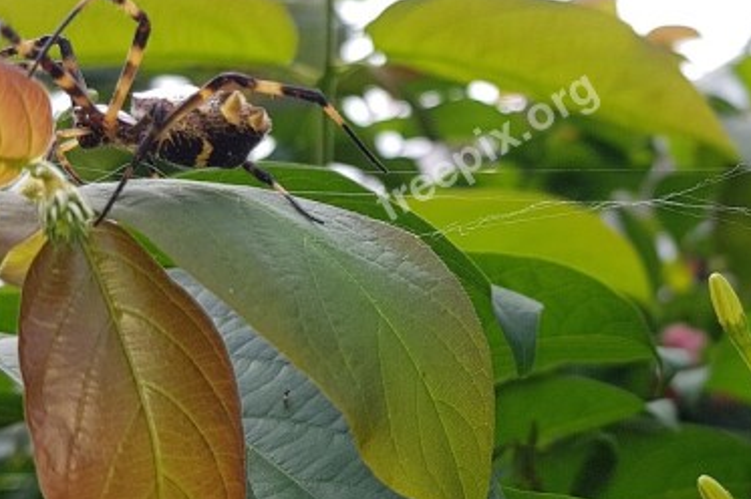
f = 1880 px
the large green leaf at (349, 326) camera depth: 24.4 centimeters.
